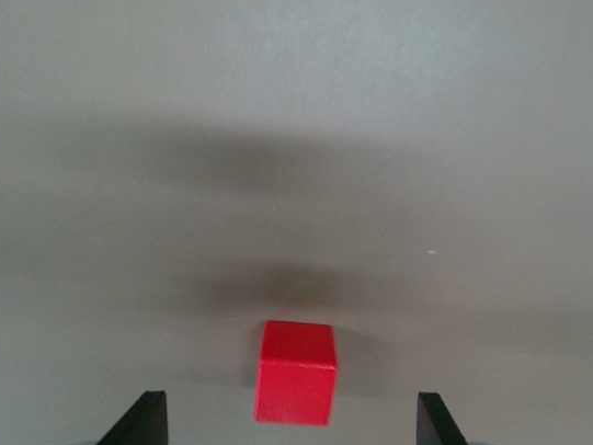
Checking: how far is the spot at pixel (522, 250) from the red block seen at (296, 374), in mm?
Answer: Somewhere around 177 millimeters.
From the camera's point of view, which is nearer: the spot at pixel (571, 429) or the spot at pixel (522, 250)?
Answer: The spot at pixel (522, 250) is closest.
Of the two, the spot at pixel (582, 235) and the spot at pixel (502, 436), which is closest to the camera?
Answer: Looks like the spot at pixel (582, 235).
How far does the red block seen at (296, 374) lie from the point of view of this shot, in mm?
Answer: It's roughly 260 millimeters from the lens.
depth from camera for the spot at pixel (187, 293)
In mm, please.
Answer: I'd say 297 millimeters.
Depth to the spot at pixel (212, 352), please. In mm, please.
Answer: Depth: 311 millimeters.
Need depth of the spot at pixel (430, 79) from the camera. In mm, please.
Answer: 255 millimeters from the camera.
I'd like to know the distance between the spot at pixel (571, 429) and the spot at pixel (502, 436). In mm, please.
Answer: They're about 59 millimeters apart.
